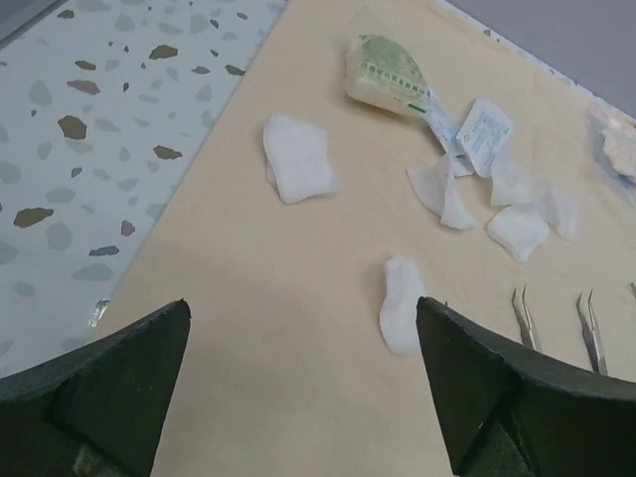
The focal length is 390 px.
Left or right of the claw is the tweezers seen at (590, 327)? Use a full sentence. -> Relative to the gripper, the tweezers seen at (590, 327) are on the right.
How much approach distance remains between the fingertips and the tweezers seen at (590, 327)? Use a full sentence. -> Along the gripper's pointing direction, the tweezers seen at (590, 327) lie ahead of the fingertips by 0.092 m.
